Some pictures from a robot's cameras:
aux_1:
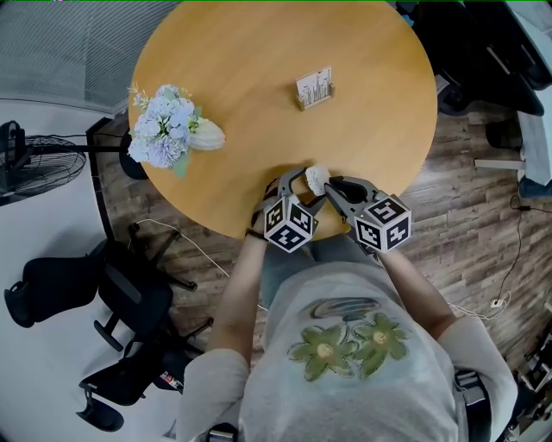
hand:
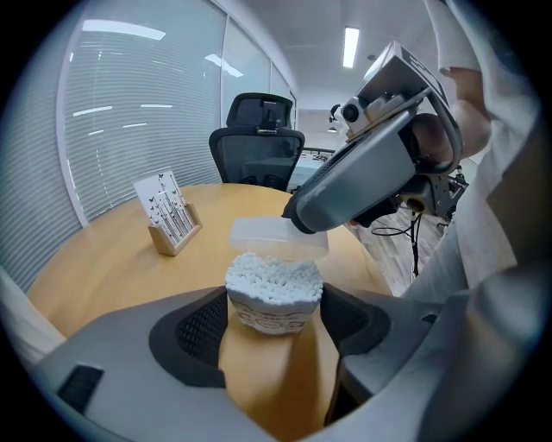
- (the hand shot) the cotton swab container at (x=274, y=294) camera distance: 3 inches
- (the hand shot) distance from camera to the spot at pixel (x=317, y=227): 3 inches
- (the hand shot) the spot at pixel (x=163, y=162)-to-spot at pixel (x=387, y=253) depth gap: 23 inches
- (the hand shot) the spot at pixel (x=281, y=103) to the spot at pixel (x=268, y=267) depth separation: 16 inches
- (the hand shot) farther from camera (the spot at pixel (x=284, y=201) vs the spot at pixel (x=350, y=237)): The spot at pixel (x=284, y=201)
